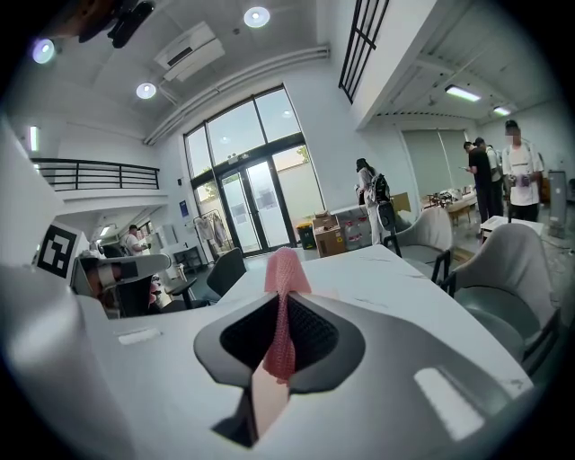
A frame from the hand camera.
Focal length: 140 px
Need the closer of pixel (353, 203) and pixel (378, 251) to the camera. -> pixel (378, 251)
What is the Euclidean distance between pixel (269, 217) and pixel (407, 213) in m? Number only. -> 3.17
Depth comparison between pixel (240, 273) and pixel (407, 213): which is farther? -> pixel (407, 213)
Pixel (269, 217) vs pixel (396, 278), which is nearer the lens? -> pixel (396, 278)
Judging from the image, how far is pixel (353, 203) from pixel (235, 131) in m? Number only. -> 3.47
need distance pixel (396, 278) to pixel (378, 251)
(Unit: m) Number only. -> 0.19
